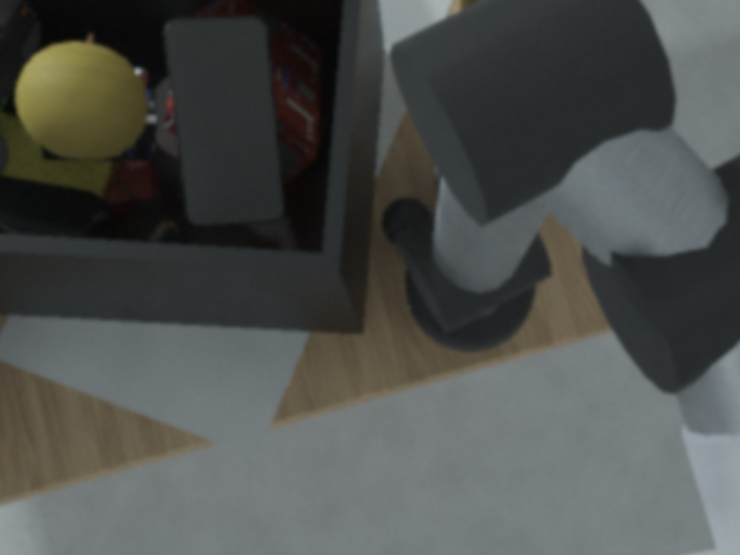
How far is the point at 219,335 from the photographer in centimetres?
93.6

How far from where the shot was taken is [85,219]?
0.896 meters

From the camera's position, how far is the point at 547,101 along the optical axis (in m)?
0.416

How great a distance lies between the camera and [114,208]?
0.945 m

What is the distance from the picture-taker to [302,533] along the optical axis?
71.38 inches

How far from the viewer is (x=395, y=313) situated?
93.2cm

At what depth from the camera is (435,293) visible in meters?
0.782
